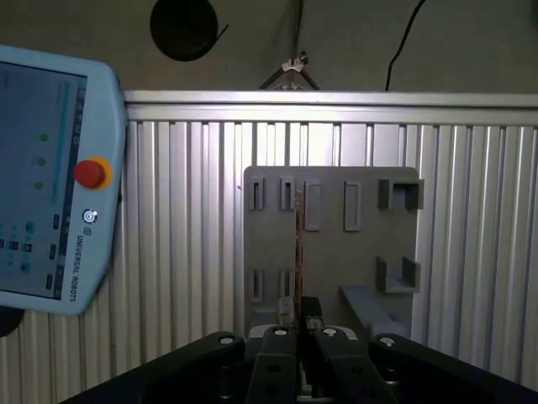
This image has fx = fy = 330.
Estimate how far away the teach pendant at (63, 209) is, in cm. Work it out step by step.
Actual size: about 29.3 cm
Opposite edges: (63, 55), (63, 315)
Size in the image = 315 - 55 = 260 px
Distance = focal length * actual size / size in the image = 330 * 29.3 / 260 = 37.2 cm
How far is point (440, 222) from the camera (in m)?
0.400
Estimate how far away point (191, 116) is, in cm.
39.4
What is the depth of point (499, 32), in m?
1.163
